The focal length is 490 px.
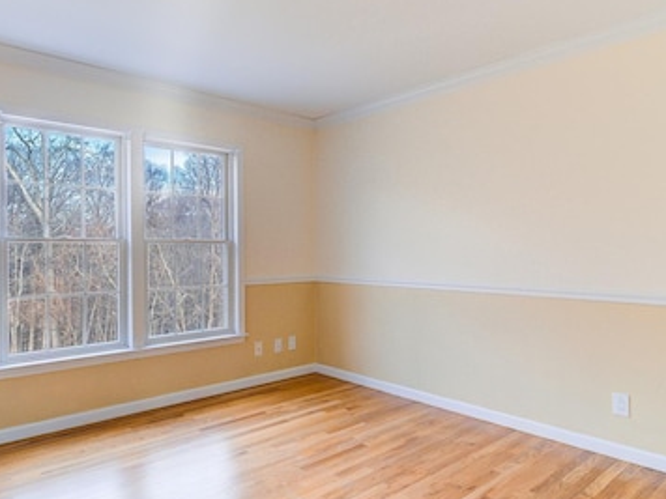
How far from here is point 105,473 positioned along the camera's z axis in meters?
2.53

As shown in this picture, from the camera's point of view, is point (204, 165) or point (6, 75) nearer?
point (6, 75)

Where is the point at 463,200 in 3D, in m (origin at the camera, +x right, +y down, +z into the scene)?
(0.93, -0.35, 3.59)

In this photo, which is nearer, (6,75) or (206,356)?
(6,75)

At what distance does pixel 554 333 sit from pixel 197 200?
2804 mm

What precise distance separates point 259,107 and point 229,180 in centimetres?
69

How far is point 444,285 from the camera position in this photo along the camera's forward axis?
371cm

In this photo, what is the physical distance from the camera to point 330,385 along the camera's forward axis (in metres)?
4.25

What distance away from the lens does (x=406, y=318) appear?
3.96 meters

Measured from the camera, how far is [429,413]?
3567 millimetres

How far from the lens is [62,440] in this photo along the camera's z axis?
2.98 m

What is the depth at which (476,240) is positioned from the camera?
11.6ft

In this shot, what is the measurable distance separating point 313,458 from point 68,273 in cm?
204

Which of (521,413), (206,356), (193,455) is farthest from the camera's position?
(206,356)

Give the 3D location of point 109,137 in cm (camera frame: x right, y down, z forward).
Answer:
(-161, -80, 342)

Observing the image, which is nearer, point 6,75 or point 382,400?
point 6,75

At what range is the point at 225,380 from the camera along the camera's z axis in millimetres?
4042

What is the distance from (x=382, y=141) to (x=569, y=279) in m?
1.85

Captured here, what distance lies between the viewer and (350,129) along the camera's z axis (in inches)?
173

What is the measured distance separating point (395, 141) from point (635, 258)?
1946 millimetres

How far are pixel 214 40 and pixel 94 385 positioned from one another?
242 centimetres

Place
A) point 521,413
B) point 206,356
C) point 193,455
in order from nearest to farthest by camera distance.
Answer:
1. point 193,455
2. point 521,413
3. point 206,356

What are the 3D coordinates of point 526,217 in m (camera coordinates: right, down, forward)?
(1.26, -0.21, 3.25)
